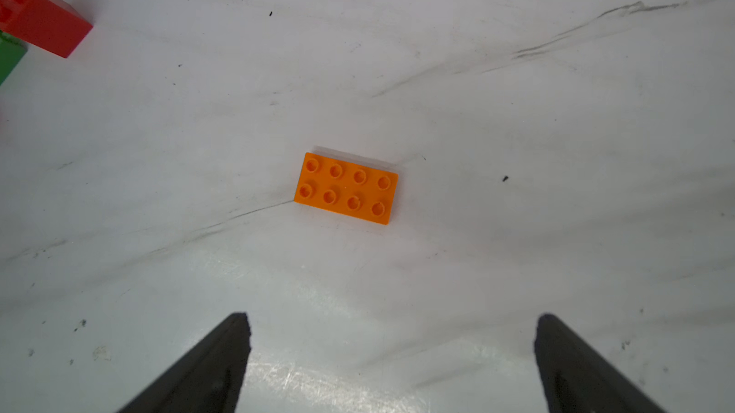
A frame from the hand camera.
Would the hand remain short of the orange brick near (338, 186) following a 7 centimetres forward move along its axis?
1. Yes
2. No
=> 1
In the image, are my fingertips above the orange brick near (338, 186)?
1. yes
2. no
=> 2
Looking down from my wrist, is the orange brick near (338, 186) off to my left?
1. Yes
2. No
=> 1
